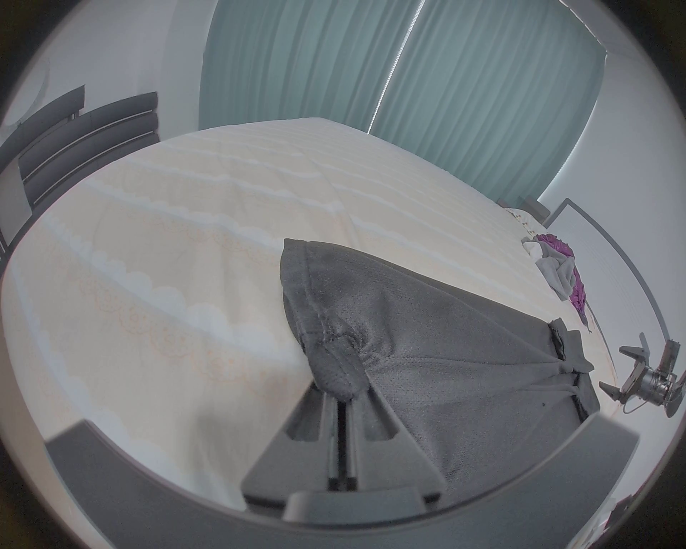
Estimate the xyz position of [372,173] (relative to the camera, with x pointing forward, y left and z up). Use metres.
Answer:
(0.342, -0.060, 0.204)

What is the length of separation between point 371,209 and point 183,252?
0.668 ft

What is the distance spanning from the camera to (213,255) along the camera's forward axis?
11.3cm

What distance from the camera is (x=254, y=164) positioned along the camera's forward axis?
225 millimetres

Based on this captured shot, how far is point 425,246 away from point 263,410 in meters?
0.221

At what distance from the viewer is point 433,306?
140mm

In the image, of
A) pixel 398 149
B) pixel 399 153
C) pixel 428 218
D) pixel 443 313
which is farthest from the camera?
pixel 398 149

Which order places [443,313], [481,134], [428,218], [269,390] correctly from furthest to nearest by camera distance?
[481,134], [428,218], [443,313], [269,390]

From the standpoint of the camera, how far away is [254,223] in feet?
0.481

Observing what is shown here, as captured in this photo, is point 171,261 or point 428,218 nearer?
point 171,261

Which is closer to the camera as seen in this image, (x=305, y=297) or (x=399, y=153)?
(x=305, y=297)

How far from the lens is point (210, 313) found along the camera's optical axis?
89 mm

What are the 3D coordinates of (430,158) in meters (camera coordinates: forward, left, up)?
(1.268, -0.711, 0.942)

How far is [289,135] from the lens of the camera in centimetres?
39.2

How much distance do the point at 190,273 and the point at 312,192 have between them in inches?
6.38

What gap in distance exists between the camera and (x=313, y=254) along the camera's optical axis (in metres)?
0.130

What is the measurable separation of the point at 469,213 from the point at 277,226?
0.493m

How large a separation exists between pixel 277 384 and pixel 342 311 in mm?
55

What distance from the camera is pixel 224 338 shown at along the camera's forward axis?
0.084 m

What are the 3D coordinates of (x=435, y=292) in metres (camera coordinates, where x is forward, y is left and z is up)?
(0.148, -0.079, -0.015)

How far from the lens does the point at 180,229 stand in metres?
0.116

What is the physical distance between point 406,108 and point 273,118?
42.41 inches

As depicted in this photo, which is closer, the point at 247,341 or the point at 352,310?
the point at 247,341
